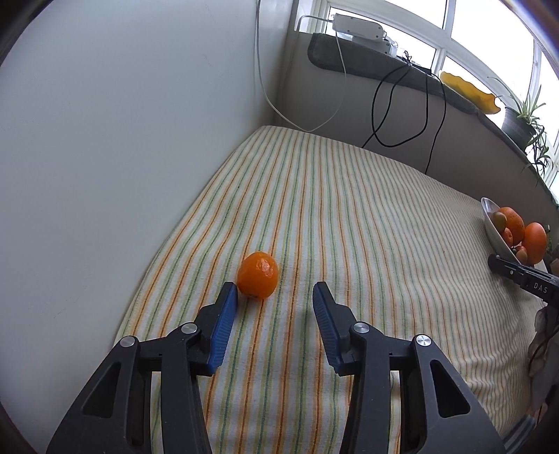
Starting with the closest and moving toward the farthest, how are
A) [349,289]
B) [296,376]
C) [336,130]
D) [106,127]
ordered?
[106,127], [296,376], [349,289], [336,130]

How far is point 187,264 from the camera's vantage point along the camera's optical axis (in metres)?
0.136

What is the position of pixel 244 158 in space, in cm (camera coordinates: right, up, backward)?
(-3.6, 8.7, -23.7)

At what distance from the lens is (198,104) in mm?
135

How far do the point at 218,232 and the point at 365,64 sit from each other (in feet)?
1.433

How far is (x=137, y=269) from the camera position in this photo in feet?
0.382

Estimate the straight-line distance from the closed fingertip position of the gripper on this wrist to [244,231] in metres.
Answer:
0.055

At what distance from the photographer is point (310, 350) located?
10.5 cm

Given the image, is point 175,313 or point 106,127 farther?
point 175,313

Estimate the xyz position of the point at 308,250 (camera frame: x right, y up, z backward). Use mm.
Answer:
(24, -13, -155)

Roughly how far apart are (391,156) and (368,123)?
0.100m

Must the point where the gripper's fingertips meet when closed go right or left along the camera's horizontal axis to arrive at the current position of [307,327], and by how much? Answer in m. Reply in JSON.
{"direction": "right", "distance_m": 0.019}

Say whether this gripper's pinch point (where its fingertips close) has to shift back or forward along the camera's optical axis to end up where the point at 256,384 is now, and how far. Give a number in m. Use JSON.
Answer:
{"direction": "back", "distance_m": 0.041}

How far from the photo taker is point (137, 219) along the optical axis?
108mm

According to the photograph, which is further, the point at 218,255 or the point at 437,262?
the point at 437,262

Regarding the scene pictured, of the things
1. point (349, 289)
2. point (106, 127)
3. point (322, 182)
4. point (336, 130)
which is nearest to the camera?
point (106, 127)

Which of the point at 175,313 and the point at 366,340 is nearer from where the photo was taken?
the point at 366,340

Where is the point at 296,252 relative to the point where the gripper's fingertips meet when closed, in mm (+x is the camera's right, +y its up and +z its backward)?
(15, 21, -22)

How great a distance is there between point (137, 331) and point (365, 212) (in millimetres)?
215

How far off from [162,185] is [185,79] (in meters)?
0.074

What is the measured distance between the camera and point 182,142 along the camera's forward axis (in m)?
0.134

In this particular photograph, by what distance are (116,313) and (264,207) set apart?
0.141 m

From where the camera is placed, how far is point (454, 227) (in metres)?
0.217

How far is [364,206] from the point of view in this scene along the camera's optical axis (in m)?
0.208

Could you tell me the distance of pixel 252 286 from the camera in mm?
115

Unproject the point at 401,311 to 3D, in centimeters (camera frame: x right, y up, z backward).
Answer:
(9.0, -5.6, -12.7)

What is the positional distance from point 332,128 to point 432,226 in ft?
1.020
